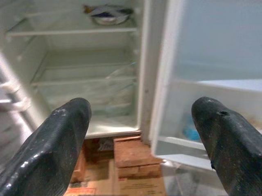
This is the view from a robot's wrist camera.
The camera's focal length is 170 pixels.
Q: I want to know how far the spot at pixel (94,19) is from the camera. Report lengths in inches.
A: About 19.8 in.
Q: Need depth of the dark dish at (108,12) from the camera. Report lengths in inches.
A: It's 20.4 in away.
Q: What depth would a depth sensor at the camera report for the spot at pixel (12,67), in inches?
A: 19.4 in from the camera.
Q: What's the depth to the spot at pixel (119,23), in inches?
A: About 20.0 in.
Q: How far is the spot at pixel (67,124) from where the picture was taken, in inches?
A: It's 2.7 in away.
